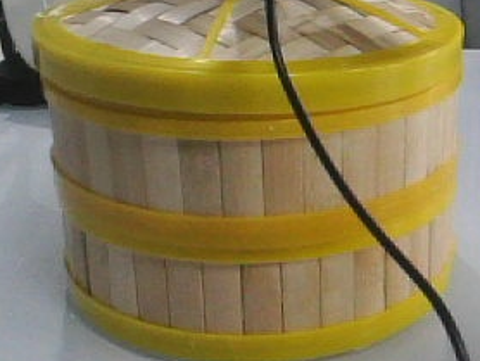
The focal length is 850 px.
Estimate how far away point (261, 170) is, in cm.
36.3
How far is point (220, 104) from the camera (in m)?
0.349
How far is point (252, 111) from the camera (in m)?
0.351
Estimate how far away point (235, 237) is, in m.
0.373
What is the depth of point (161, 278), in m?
0.392
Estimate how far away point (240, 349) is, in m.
0.395
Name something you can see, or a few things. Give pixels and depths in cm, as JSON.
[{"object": "black dish rack", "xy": [25, 87], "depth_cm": 75.9}]
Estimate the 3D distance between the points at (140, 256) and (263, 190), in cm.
7.0
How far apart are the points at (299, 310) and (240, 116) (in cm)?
9.7
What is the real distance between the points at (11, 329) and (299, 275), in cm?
16.2
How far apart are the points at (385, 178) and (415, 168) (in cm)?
2.0
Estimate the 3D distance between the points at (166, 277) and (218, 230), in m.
0.038
